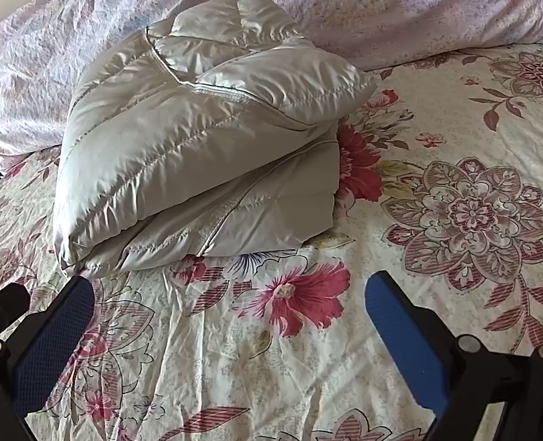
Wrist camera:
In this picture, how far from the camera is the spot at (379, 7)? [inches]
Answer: 14.2 inches
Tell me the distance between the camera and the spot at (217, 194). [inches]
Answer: 9.4 inches
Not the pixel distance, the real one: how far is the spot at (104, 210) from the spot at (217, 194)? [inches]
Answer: 3.4 inches
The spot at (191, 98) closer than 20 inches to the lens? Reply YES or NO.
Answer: YES
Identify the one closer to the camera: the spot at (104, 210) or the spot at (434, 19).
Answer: the spot at (104, 210)
